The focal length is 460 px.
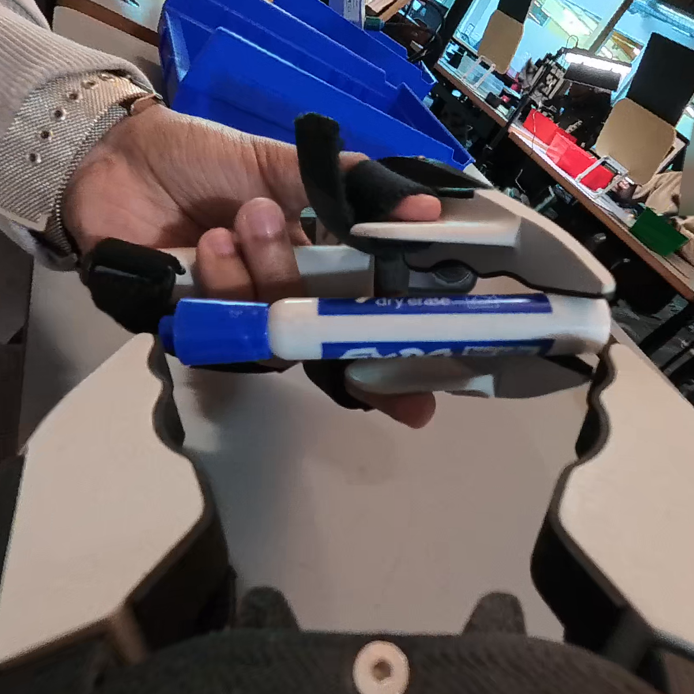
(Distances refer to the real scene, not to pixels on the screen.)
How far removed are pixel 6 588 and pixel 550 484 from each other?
33.7 centimetres

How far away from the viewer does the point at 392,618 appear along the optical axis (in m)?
0.20

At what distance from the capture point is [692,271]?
1873 millimetres

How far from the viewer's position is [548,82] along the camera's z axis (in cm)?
292.5

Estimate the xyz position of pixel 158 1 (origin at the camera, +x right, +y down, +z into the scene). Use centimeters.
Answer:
(-24.7, -46.8, 65.9)

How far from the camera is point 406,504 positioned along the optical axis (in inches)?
10.00

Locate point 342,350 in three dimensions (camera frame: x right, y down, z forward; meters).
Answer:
(0.000, 0.001, 0.127)

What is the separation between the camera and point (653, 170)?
1.73m

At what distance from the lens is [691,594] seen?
5.8 centimetres

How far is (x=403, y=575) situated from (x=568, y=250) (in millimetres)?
172

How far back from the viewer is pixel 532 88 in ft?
6.68

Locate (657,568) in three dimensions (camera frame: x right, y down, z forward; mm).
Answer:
(45, 31, 62)

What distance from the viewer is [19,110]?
0.17m

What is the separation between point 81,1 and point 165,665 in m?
0.67

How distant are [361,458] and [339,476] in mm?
21

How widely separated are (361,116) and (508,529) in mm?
362

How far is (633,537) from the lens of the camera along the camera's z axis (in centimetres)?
6.6
